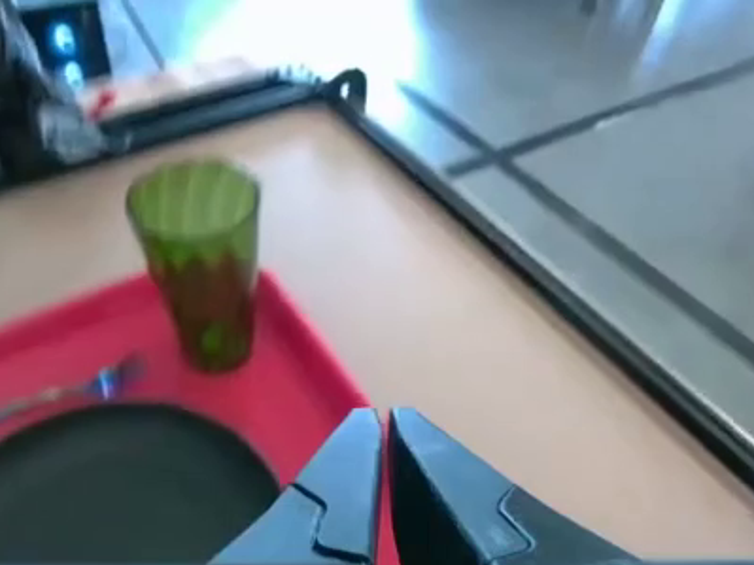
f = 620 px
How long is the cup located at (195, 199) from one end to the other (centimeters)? about 17.0 cm
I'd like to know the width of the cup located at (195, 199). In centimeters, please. about 8.0 cm
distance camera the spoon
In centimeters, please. about 51.9 cm
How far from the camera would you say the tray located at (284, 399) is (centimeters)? about 51.7 cm
